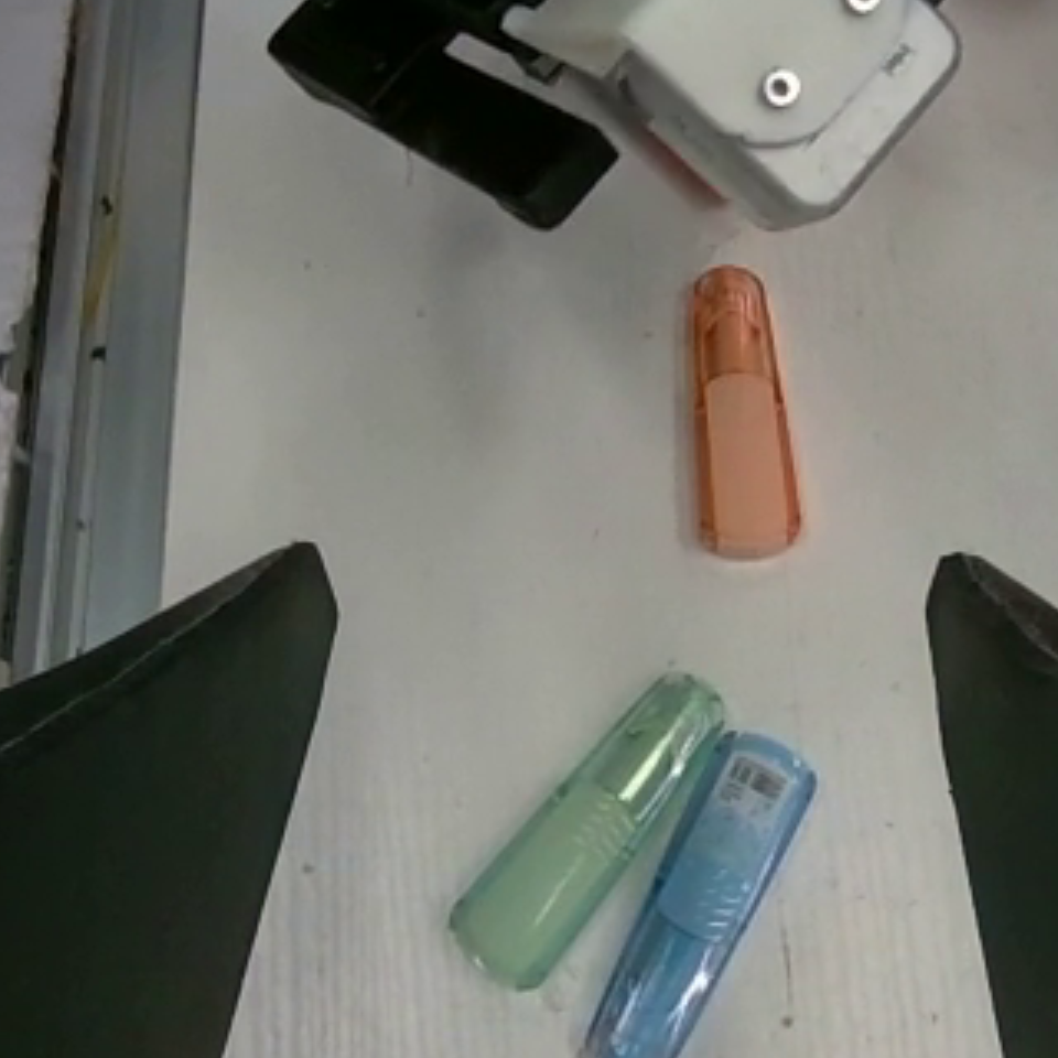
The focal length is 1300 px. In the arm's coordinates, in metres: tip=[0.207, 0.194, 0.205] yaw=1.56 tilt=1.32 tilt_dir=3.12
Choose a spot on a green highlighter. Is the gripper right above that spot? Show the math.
Green highlighter: pixel (537, 894)
Where the gripper would land: (622, 818)
Gap right in the image: about -0.020 m
Gap up in the image: about -0.018 m
Image right, in the arm's axes = (cos(yaw), sin(yaw)) = (cos(1.56), sin(1.56)) = (0.011, 1.000)
Image up, in the arm's axes = (-sin(yaw), cos(yaw)) = (-1.000, 0.011)
Move = gap right * image right + gap up * image up = -0.020 * (0.011, 1.000) + (-0.018) * (-1.000, 0.011) = (0.018, -0.020) m
Goal = tip + move = (0.207, 0.194) + (0.018, -0.020) = (0.225, 0.174) m
Distance to move = sqrt(0.018^2 + (-0.020)^2) = 0.027 m
Lined up (within 0.02 m)? 0.027 >= 0.02, so no
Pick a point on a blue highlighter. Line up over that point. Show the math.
Blue highlighter: pixel (742, 818)
Where the gripper would land: (622, 818)
Gap right in the image: about 0.028 m
Gap up in the image: about -0.001 m
Image right, in the arm's axes = (cos(yaw), sin(yaw)) = (cos(1.56), sin(1.56)) = (0.011, 1.000)
Image up, in the arm's axes = (-sin(yaw), cos(yaw)) = (-1.000, 0.011)
Move = gap right * image right + gap up * image up = 0.028 * (0.011, 1.000) + (-0.001) * (-1.000, 0.011) = (0.001, 0.028) m
Goal = tip + move = (0.207, 0.194) + (0.001, 0.028) = (0.208, 0.222) m
Distance to move = sqrt(0.001^2 + 0.028^2) = 0.028 m
Lined up before the move (within 0.02 m)? 0.028 >= 0.02, so no
